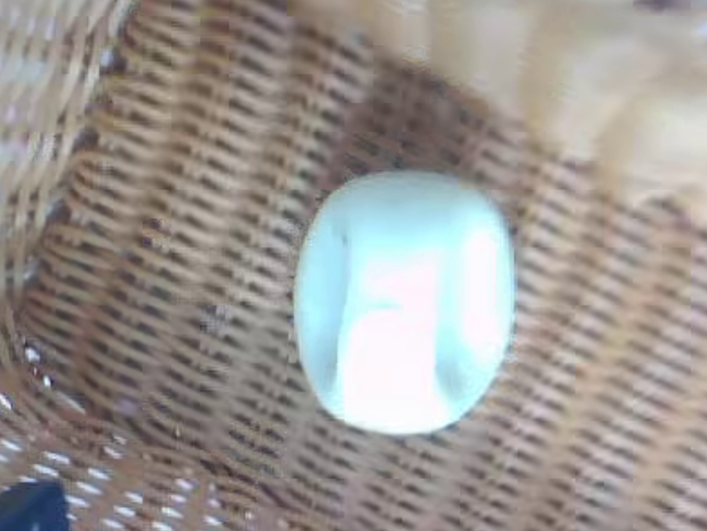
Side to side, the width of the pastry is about 2.2 inches.
